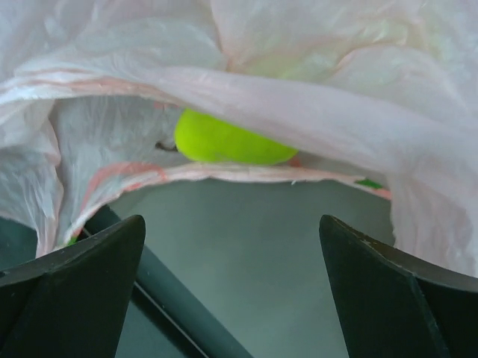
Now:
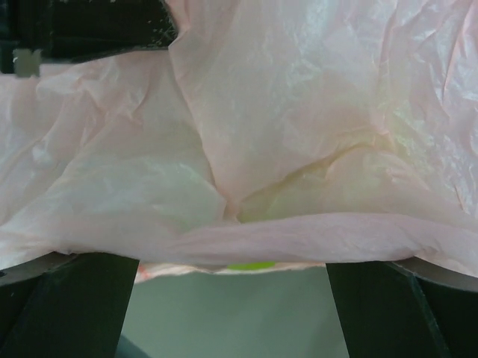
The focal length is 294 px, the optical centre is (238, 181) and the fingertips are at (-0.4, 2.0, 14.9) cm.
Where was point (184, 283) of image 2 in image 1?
[200, 195]
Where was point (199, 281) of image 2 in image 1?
[214, 194]
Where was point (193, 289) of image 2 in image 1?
[207, 208]
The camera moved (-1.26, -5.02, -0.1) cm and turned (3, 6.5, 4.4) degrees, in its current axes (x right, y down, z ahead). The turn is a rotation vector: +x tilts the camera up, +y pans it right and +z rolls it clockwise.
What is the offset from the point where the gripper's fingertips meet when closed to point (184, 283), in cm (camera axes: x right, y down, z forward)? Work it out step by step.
In image 1: (200, 195)
Lens distortion: small
Without the rotation = (200, 195) rotated by (-3, -6.5, -4.4) degrees = (167, 215)
Parallax in y = 215 - 283 = -68 px
Pixels from centre = 215 - 181 = 34 px
Depth = (focal length * move down - pixels from centre * move ahead) / parallax = (294 * (-5.02) - 34 * (-0.1)) / (-68) = (-1475.88 - (-3.4)) / (-68) = -1472.48 / (-68) = 21.7 cm
Right of the camera = (x - centre x) * depth / focal length = (184 - 238) * 21.7 / 294 = -4.0 cm
Down from the camera = (y - centre y) * depth / focal length = (283 - 181) * 21.7 / 294 = 7.5 cm
From the fingertips = (right, down, depth) - fingertips = (-4.0, 7.5, 21.7) - (-0.4, 2.0, 14.9) = (-3.6, 5.5, 6.8) cm
Would closing now pinch that exact spot? no
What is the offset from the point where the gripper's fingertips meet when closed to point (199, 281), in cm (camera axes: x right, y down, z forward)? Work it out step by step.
In image 1: (214, 194)
Lens distortion: small
Without the rotation = (214, 194) rotated by (-3, -6.5, -4.4) degrees = (182, 213)
Parallax in y = 213 - 281 = -68 px
Pixels from centre = 213 - 181 = 32 px
Depth = (focal length * move down - pixels from centre * move ahead) / parallax = (294 * (-5.02) - 32 * (-0.1)) / (-68) = (-1475.88 - (-3.2)) / (-68) = -1472.68 / (-68) = 21.7 cm
Right of the camera = (x - centre x) * depth / focal length = (199 - 238) * 21.7 / 294 = -2.9 cm
Down from the camera = (y - centre y) * depth / focal length = (281 - 181) * 21.7 / 294 = 7.4 cm
From the fingertips = (right, down, depth) - fingertips = (-2.9, 7.4, 21.7) - (-0.4, 2.0, 14.9) = (-2.5, 5.4, 6.8) cm
Would closing now pinch that exact spot? no
